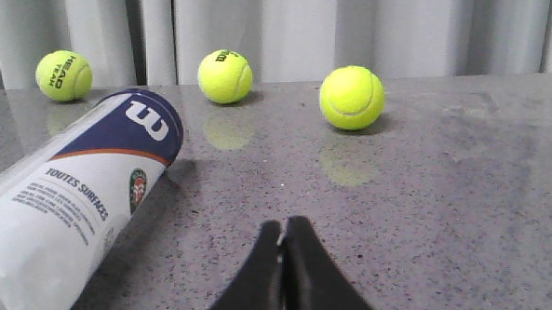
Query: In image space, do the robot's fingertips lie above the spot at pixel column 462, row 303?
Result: yes
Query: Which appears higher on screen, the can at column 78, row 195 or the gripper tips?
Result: the can at column 78, row 195
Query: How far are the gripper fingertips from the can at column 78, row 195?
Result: 0.165 m
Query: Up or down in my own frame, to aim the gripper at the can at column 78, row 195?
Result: down
